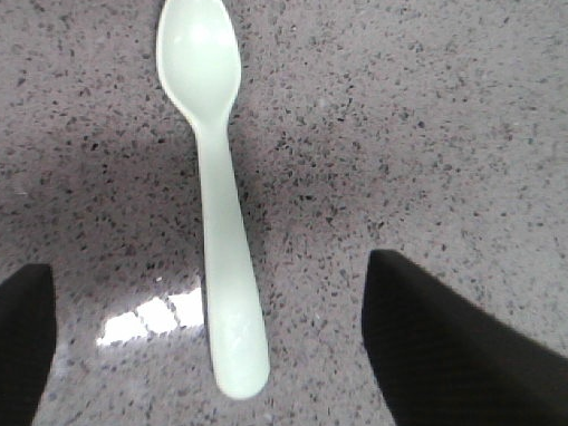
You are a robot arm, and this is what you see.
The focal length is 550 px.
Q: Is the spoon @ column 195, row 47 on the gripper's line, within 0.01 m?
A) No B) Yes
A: A) No
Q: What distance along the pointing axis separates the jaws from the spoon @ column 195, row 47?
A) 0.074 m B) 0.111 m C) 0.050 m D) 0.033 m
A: B) 0.111 m
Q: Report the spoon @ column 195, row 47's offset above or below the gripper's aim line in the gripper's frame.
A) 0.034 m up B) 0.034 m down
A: A) 0.034 m up
